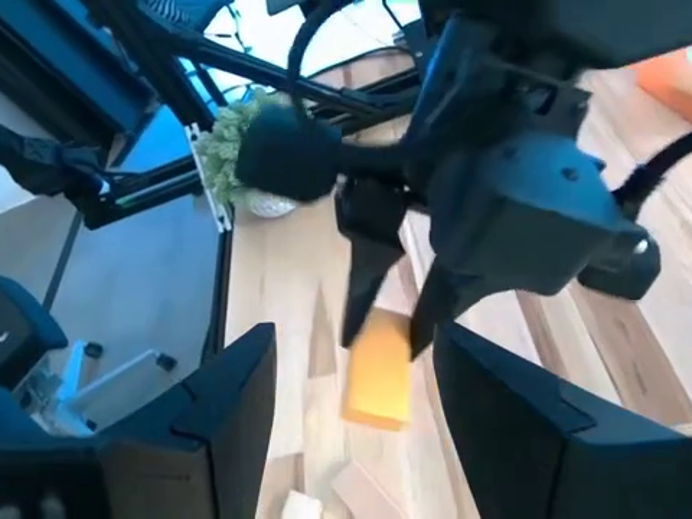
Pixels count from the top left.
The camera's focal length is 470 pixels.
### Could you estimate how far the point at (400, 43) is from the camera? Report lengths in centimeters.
Around 75.1 cm

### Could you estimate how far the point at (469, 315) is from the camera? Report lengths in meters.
Around 0.454 m

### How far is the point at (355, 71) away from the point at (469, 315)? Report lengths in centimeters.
Around 47.9 cm

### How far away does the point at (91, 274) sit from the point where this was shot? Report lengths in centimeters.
Around 213.0 cm

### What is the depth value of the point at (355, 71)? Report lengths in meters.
Around 0.757 m

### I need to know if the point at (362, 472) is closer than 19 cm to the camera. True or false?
False

